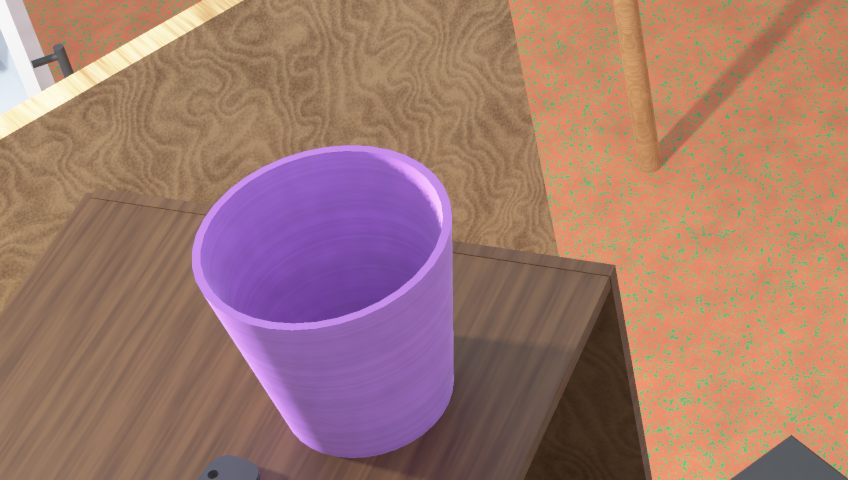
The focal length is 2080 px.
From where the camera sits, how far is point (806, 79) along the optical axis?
8.525ft

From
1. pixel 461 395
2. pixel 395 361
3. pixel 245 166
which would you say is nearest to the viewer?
pixel 395 361

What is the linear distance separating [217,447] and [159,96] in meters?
0.53

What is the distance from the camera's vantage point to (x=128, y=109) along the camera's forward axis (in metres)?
1.22

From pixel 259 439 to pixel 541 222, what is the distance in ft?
2.56

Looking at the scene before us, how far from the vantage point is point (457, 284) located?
0.77 metres

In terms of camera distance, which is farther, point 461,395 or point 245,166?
point 245,166

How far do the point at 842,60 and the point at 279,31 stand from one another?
1.49m

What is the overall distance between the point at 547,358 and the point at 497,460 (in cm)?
4.8

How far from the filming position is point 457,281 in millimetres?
769

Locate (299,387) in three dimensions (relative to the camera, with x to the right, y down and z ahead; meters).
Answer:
(-0.041, 0.048, 0.683)

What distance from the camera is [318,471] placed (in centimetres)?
71.3

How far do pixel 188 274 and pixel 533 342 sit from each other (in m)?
0.14

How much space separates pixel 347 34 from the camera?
4.249 feet

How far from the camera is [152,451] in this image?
73.5 cm

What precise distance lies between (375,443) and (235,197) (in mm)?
96

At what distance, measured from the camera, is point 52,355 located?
78.0cm

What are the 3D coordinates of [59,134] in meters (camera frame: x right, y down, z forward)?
(-0.211, -0.061, 1.202)

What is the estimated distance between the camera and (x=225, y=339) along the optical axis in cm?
76.9

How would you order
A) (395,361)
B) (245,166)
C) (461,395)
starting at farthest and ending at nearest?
(245,166) → (461,395) → (395,361)

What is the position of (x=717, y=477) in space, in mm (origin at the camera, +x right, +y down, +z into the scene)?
(306, 247, 2167)

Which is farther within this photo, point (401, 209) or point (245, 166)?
point (245, 166)

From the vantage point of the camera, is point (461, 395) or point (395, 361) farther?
point (461, 395)
